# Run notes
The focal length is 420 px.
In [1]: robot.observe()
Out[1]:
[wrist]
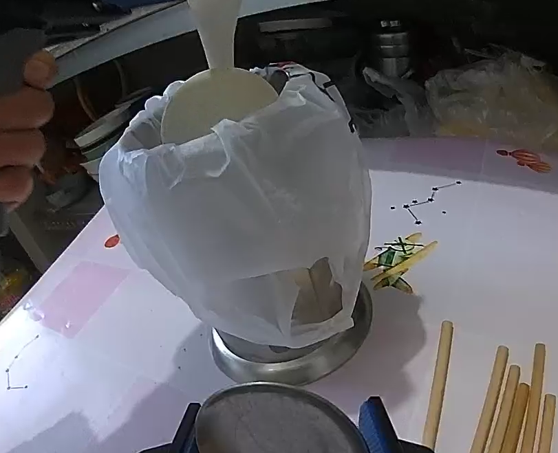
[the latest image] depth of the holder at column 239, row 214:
17 centimetres.
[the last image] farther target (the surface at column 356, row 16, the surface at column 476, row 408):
The surface at column 356, row 16.
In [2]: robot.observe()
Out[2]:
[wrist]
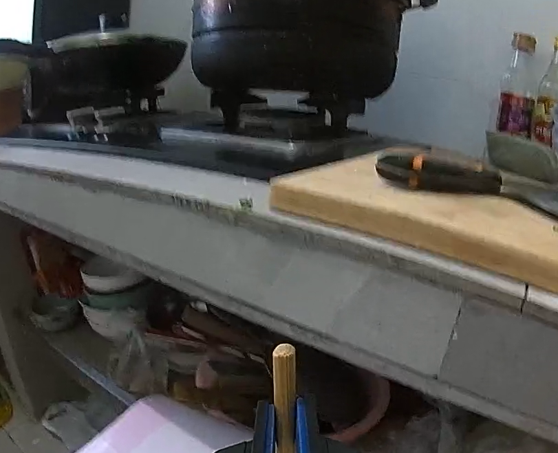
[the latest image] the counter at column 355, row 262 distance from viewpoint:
24 centimetres.
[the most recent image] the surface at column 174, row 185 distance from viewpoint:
33 centimetres.
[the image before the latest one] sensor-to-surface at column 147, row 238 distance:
20 centimetres.
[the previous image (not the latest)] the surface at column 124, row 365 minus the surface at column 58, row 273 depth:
-15 centimetres.
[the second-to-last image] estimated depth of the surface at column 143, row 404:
27 centimetres.
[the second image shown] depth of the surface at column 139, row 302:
75 centimetres.
